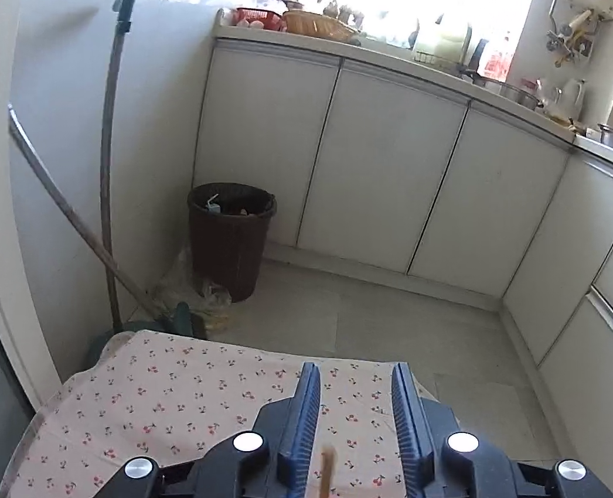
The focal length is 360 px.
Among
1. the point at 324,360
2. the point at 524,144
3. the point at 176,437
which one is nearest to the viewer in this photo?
the point at 176,437

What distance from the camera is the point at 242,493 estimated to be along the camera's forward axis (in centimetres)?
6.1

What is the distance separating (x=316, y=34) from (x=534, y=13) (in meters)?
1.07

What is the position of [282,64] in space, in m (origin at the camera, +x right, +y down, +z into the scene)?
(-0.086, -0.554, 0.985)

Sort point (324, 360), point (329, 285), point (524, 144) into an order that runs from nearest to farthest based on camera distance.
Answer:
point (324, 360), point (524, 144), point (329, 285)

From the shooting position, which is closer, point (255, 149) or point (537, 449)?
point (537, 449)

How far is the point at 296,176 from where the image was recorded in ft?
3.74

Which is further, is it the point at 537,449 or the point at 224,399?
the point at 537,449

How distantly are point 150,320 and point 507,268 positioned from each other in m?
1.20

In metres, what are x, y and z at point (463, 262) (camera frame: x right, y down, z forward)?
(0.556, 0.040, 1.200)

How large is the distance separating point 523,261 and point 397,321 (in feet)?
1.73

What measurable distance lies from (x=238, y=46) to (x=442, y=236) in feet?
2.98

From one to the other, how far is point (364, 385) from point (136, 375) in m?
0.35

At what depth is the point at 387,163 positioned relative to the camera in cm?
108.4

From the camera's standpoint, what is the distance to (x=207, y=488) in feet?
0.20

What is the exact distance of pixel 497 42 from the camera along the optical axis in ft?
4.25

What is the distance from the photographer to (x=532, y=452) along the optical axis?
0.71 metres

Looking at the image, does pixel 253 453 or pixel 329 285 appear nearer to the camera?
pixel 253 453

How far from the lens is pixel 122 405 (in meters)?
0.42

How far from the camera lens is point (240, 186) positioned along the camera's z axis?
112.5cm

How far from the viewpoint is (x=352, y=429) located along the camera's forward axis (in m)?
0.46

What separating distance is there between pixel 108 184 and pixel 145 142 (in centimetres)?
29.2

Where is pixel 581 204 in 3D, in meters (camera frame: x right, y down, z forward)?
(0.823, -0.160, 0.863)
